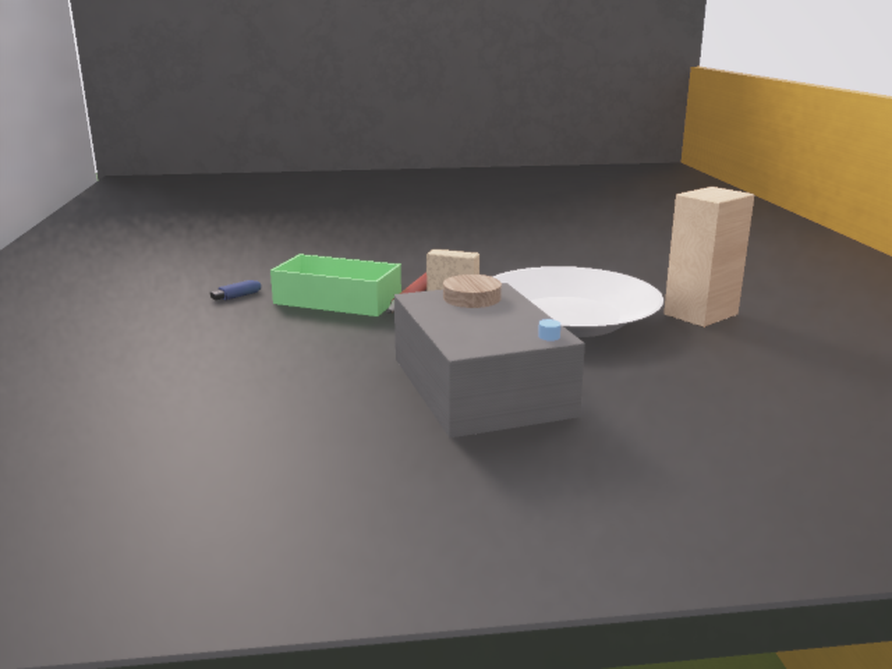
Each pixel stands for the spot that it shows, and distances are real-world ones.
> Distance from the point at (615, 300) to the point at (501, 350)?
about 0.264 metres
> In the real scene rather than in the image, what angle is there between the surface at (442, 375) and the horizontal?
about 90°
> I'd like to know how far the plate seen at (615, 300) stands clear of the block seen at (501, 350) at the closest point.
about 0.008 metres
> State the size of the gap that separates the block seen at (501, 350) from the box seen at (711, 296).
about 0.165 metres
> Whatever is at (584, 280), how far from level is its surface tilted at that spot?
about 32°
